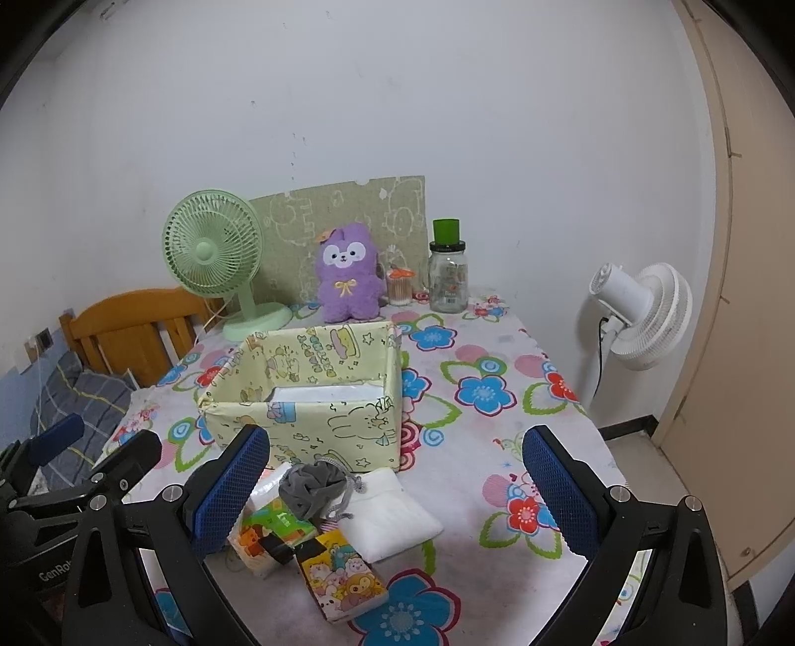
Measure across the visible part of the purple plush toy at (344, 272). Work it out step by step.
Real span: about 12.9 cm
Edge pixels: (317, 276), (377, 269)
Apparent span = sqrt((377 - 317)^2 + (276 - 269)^2) = 60 px
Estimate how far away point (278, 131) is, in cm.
55.1
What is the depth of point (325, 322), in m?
0.632
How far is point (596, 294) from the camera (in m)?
0.600
